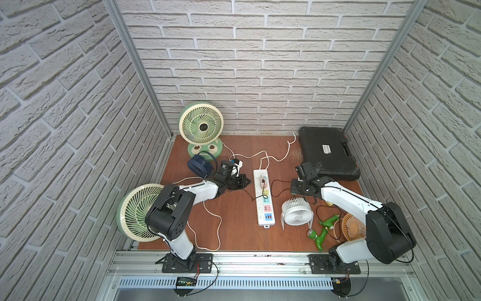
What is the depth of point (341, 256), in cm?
63.5
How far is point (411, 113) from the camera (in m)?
0.742
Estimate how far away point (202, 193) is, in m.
0.588
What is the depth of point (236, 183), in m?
0.821
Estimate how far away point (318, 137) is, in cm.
112.6
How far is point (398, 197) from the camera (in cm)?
80.5
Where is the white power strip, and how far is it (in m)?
(265, 216), 0.857 m
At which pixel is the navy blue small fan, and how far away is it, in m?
(199, 165), 0.924 m
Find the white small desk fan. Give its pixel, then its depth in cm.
(296, 211), 77.1 cm
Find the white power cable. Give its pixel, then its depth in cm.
(207, 249), 78.0 cm
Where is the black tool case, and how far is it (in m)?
(327, 145), 1.079 m
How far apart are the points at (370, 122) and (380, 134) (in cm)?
11.0
